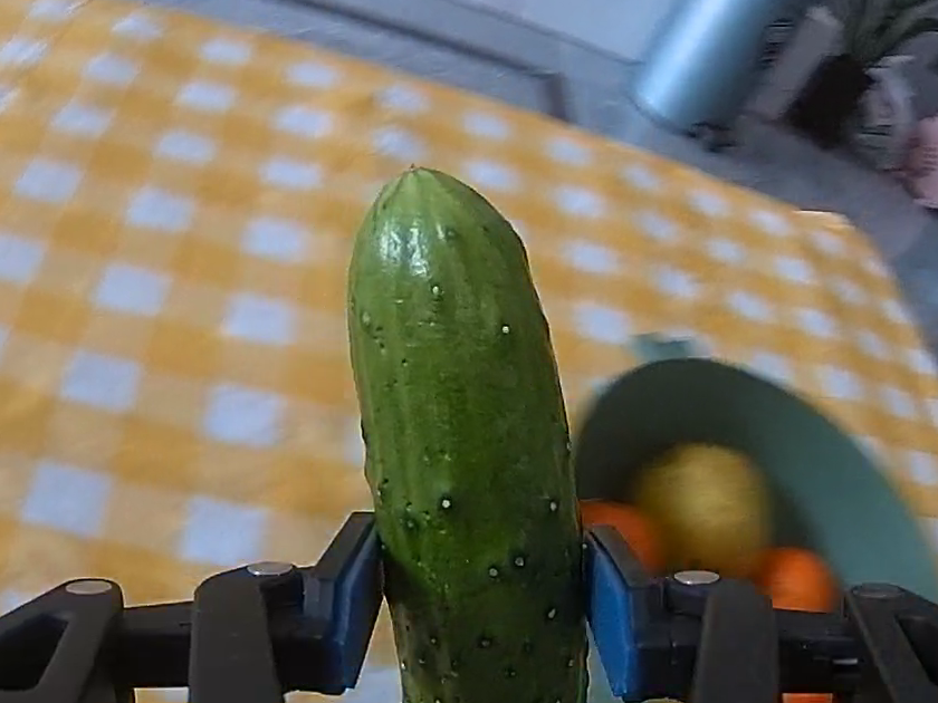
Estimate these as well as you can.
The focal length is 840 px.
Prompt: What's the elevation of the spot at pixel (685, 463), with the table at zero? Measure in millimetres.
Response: Measured up from the table, the spot at pixel (685, 463) is at 56 mm.

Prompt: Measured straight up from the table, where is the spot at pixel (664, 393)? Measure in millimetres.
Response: Measured up from the table, the spot at pixel (664, 393) is at 70 mm.

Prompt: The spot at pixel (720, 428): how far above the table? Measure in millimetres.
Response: Measured up from the table, the spot at pixel (720, 428) is at 55 mm.

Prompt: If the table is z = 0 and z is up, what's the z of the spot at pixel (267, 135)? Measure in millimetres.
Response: Relative to the table, the height of the spot at pixel (267, 135) is 0 mm.

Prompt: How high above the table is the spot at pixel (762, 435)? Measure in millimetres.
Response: The spot at pixel (762, 435) is 58 mm above the table.

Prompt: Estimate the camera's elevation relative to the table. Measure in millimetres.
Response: The lens's height over the table is 290 mm.

